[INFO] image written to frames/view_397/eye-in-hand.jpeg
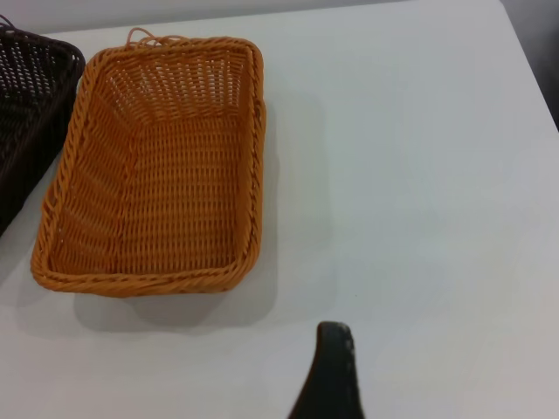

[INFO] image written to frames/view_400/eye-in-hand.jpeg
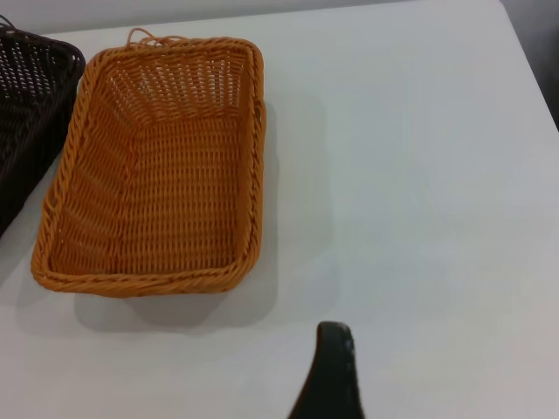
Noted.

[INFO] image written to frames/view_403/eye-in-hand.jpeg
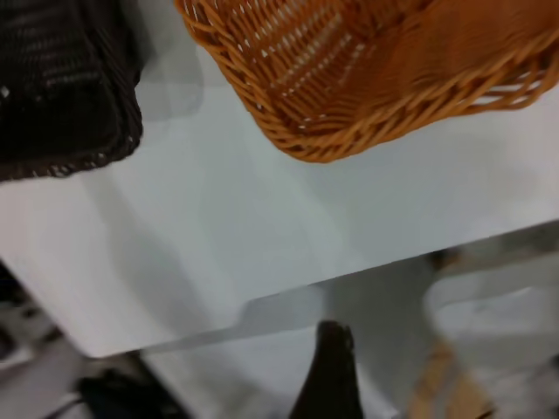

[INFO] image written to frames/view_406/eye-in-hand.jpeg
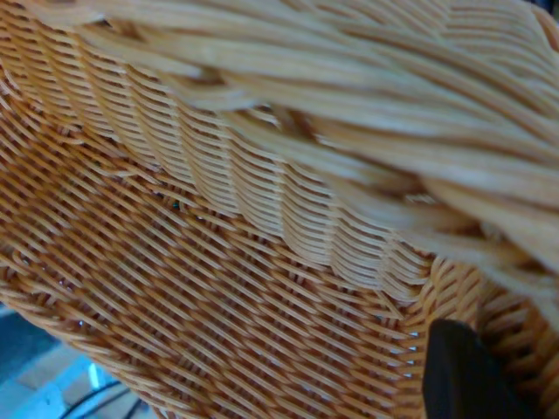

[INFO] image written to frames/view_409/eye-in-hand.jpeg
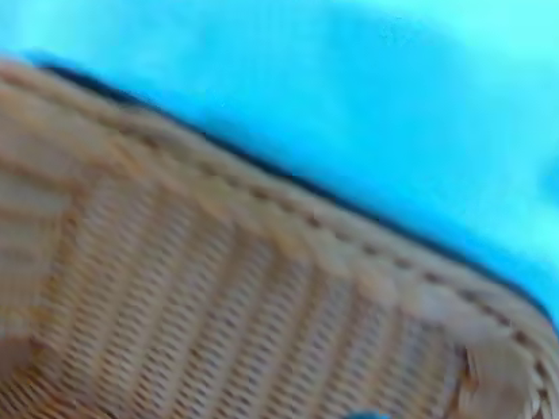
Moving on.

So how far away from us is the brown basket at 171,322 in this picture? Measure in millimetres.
roughly 451 mm
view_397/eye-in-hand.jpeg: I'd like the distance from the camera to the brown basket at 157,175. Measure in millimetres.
roughly 602 mm
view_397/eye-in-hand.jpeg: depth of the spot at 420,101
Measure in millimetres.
roughly 633 mm
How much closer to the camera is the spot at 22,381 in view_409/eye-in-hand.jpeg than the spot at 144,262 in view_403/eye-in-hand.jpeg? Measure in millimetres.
160 mm
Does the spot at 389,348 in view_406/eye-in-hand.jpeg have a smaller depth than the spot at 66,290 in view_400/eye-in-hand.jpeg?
yes
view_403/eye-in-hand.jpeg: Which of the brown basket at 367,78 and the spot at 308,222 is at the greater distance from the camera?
the spot at 308,222
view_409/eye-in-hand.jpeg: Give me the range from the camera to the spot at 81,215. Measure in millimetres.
roughly 465 mm
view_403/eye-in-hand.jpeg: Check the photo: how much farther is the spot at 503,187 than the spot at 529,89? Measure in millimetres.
roughly 120 mm
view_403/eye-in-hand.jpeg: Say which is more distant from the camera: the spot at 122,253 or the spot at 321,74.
the spot at 122,253
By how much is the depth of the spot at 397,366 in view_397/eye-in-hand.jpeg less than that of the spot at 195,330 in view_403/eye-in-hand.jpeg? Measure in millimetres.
181 mm
